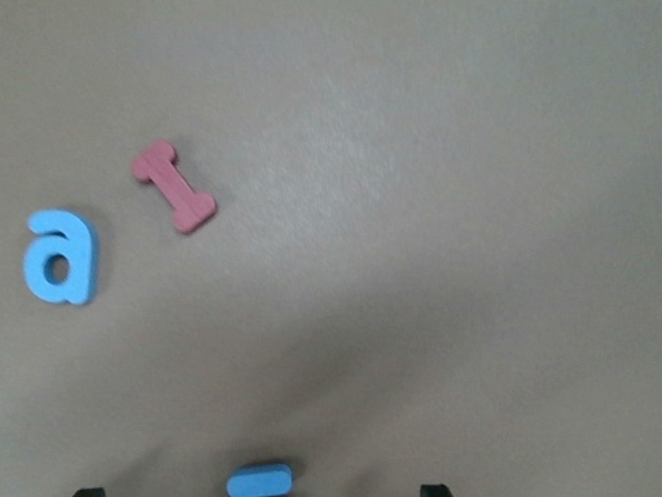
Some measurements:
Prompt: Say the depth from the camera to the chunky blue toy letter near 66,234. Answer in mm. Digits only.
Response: 188

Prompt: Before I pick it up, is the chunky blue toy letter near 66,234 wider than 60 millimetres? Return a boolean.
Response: false

